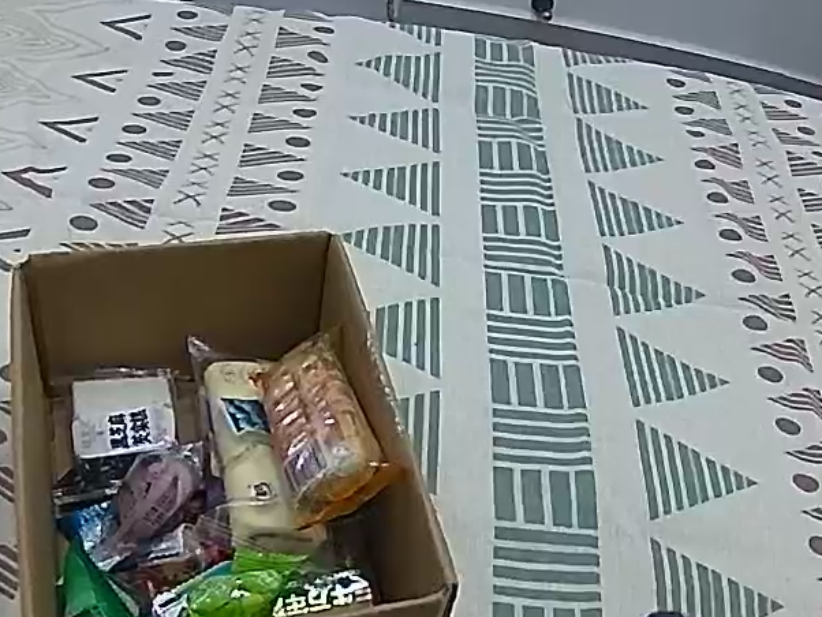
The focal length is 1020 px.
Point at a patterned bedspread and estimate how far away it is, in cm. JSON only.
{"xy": [585, 316], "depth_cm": 60.6}
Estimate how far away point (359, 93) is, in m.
0.775
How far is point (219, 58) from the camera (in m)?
0.799
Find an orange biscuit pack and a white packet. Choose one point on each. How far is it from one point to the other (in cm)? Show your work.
Orange biscuit pack: pixel (322, 426), depth ≈ 41.2 cm
White packet: pixel (119, 423), depth ≈ 46.0 cm
Difference in the image plane ≈ 9.2 cm
Depth difference = 46.0 − 41.2 = 4.8 cm
Distance = √(difference in the image plane² + depth difference²) = √(9.2² + 4.8²) = 10.4 cm
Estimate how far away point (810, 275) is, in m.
0.660
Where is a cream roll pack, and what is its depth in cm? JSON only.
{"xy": [241, 449], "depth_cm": 44.0}
